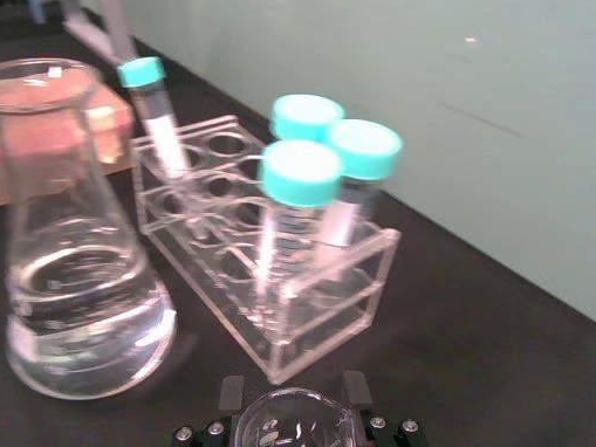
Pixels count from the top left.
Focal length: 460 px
Question: How do the spot at 305,82 and the spot at 230,145 compare, which is closer to the camera?
A. the spot at 305,82 B. the spot at 230,145
Answer: B

Question: How do the spot at 276,28 and the spot at 182,310 compare, which is closer to the camera?
A. the spot at 276,28 B. the spot at 182,310
Answer: B

Question: How do the spot at 406,291 and the spot at 224,445 compare, which is closer to the camera?
A. the spot at 406,291 B. the spot at 224,445
Answer: B

Question: distance from camera to the spot at 192,5?
A. 63.1 centimetres B. 96.9 centimetres
Answer: B

Question: Please give distance of the spot at 305,82 from the spot at 224,445.
A. 239.8 centimetres B. 76.4 centimetres C. 43.1 centimetres D. 135.4 centimetres
Answer: B

